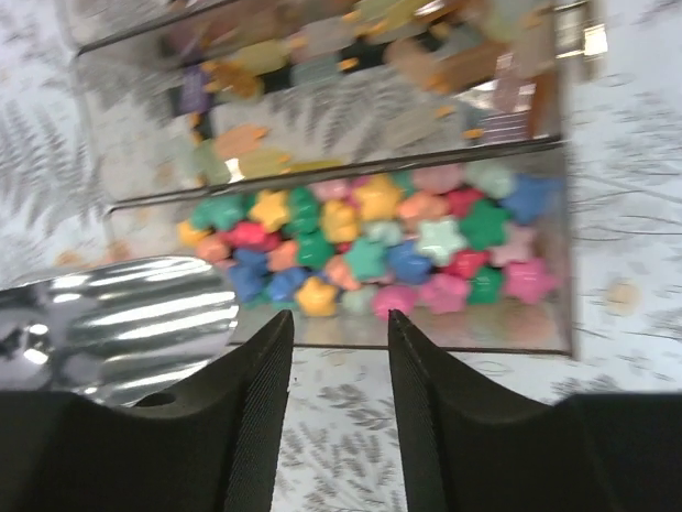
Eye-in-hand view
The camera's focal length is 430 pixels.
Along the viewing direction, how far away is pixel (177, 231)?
Approx. 29.7cm
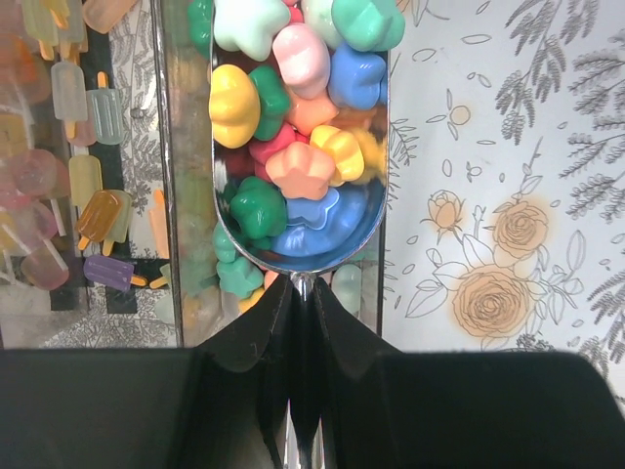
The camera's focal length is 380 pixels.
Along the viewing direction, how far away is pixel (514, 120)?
Approx. 18.3cm
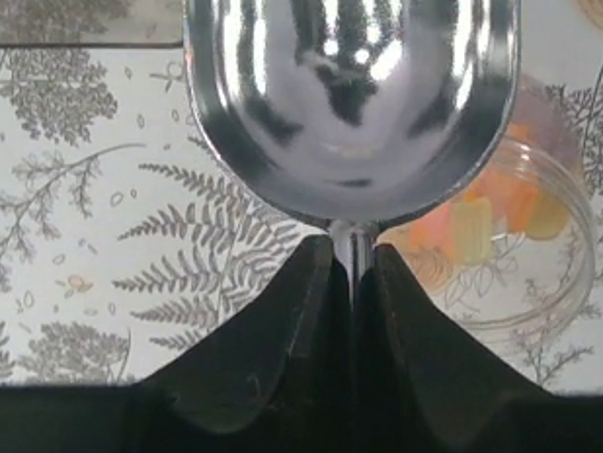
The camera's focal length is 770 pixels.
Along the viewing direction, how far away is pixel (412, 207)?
Approx. 13.2cm
